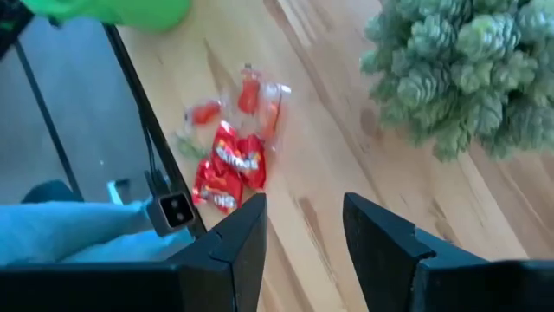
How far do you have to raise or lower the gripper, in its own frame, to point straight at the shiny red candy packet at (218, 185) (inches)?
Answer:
down 3.8 inches
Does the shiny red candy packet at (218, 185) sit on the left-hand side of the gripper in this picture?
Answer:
yes
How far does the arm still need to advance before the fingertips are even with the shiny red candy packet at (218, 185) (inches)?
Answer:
8.2 inches
